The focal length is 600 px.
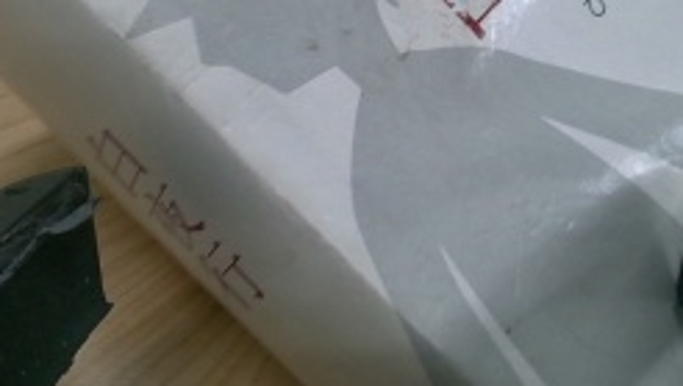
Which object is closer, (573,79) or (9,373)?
(9,373)

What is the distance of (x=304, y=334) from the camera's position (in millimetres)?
107

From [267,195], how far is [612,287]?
0.171 feet

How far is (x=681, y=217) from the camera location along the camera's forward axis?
94 millimetres

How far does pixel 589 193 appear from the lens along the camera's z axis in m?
0.091

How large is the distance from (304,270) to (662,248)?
54 millimetres

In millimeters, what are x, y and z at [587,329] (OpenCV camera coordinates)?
(35, 19, 89)

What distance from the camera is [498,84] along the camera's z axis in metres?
0.090

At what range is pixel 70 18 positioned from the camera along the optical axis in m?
0.094

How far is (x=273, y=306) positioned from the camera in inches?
4.22

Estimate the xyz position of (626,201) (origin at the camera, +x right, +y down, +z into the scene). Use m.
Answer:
(0.043, 0.001, 0.092)

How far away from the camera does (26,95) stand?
9.9 centimetres

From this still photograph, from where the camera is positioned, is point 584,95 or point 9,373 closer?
point 9,373

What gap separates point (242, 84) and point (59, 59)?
1.56 inches

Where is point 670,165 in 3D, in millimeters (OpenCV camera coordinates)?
(51, -4, 94)

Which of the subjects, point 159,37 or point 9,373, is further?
point 159,37

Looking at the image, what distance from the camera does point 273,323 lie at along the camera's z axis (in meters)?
0.110

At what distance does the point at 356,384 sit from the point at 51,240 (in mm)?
58

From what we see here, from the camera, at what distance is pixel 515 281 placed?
0.086 meters

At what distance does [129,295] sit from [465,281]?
77mm

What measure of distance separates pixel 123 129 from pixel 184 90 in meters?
0.021
